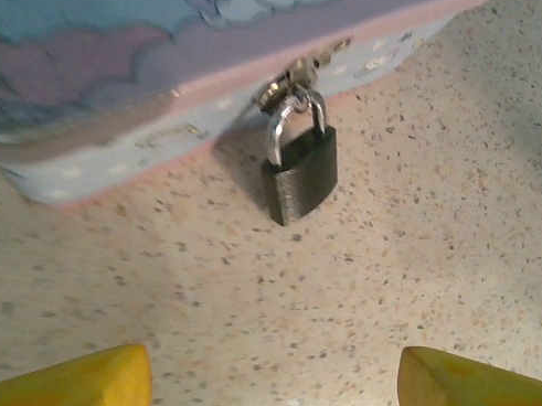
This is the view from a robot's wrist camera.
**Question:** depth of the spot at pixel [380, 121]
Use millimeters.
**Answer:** 200 millimeters

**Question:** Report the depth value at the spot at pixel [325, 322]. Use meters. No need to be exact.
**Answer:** 0.17 meters

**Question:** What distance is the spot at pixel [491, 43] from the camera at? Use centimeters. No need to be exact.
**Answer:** 24 centimeters

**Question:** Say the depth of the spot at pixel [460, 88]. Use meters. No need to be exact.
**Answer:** 0.22 meters

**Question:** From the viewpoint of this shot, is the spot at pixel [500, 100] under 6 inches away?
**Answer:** no

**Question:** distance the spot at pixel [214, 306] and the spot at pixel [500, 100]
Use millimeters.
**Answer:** 185 millimeters

